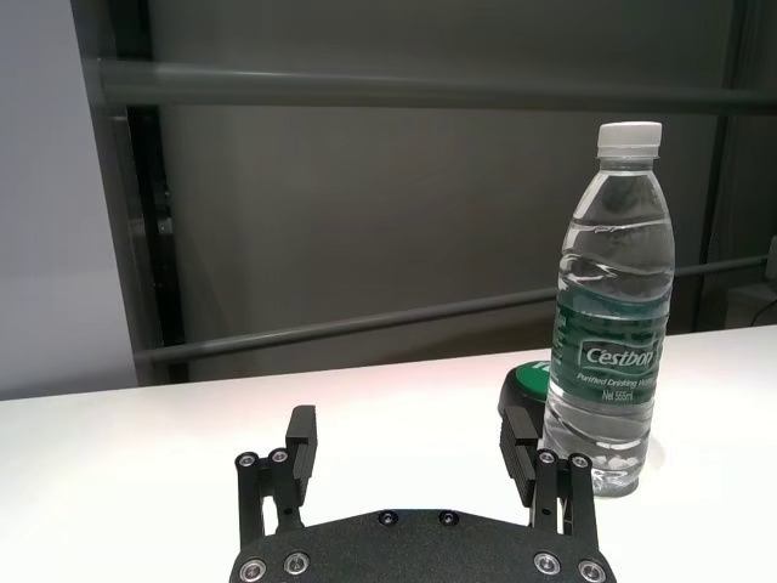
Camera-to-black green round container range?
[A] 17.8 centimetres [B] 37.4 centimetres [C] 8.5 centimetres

B

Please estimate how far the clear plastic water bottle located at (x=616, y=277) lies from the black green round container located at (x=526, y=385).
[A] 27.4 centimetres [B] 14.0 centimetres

B

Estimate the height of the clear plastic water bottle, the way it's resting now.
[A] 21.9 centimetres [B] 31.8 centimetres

A

